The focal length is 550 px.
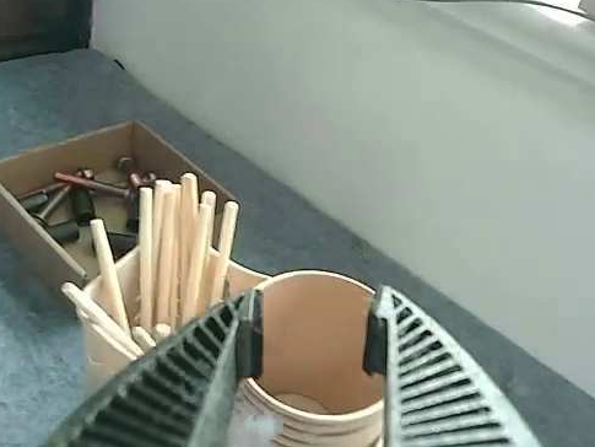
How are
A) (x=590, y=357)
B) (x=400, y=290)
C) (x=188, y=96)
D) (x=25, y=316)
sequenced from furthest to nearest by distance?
(x=188, y=96), (x=400, y=290), (x=590, y=357), (x=25, y=316)

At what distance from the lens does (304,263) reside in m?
0.519

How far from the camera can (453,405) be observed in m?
0.090

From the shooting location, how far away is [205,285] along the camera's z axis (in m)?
0.284

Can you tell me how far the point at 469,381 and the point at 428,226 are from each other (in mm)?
423

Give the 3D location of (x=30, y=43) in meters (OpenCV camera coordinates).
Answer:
(-0.336, -0.226, 0.689)

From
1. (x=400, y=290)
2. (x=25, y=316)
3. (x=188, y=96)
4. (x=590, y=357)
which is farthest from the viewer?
(x=188, y=96)

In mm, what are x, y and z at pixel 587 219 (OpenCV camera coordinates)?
(217, -3, 416)

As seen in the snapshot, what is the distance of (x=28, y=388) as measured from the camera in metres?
0.369

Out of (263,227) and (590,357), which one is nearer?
(590,357)

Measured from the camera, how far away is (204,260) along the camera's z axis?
0.277 m

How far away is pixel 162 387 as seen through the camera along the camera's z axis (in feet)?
0.308

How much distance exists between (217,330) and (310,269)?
40.2 centimetres

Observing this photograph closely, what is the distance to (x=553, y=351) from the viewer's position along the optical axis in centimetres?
48.3

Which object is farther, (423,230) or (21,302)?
(423,230)

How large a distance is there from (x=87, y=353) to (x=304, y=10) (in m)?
0.364

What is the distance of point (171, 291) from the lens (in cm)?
27.7

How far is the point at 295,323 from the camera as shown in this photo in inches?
10.49

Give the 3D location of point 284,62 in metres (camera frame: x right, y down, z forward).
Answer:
(-0.013, -0.159, 0.537)

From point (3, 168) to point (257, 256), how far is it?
0.224 meters

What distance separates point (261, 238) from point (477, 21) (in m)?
0.269

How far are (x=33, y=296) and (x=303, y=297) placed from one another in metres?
0.262
